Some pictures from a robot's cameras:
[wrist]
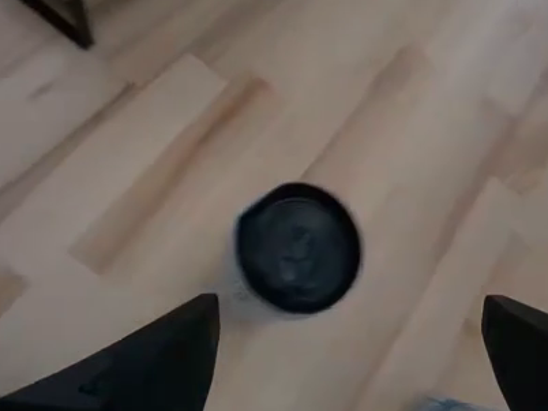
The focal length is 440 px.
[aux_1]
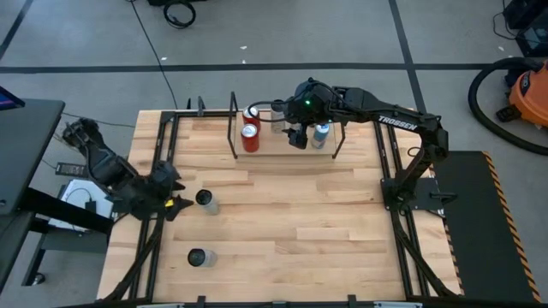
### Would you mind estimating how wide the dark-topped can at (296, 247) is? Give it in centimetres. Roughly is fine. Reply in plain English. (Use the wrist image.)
I'd estimate 5 centimeters.

